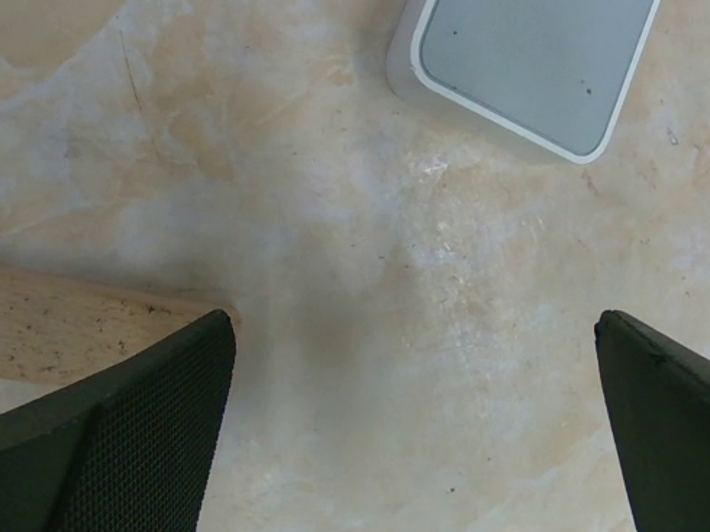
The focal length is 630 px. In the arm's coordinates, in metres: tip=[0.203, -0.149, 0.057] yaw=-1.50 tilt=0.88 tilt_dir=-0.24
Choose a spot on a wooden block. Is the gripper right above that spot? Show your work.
Wooden block: pixel (2, 322)
Spot straight below the gripper: (363, 303)
Offset right in the image ≈ -0.092 m
Offset up in the image ≈ 0.002 m
Image right, in the arm's axes = (cos(yaw), sin(yaw)) = (cos(-1.50), sin(-1.50)) = (0.071, -0.997)
Image up, in the arm's axes = (-sin(yaw), cos(yaw)) = (0.997, 0.071)
Move = offset right × image right + offset up × image up = -0.092 × (0.071, -0.997) + 0.002 × (0.997, 0.071) = (-0.005, 0.092) m
Target = tip + move = (0.203, -0.149) + (-0.005, 0.092) = (0.198, -0.057) m
Distance to move = √((-0.005)² + 0.092²) = 0.092 m
Lined up (within 0.02 m)? 0.092 ≥ 0.02, so no
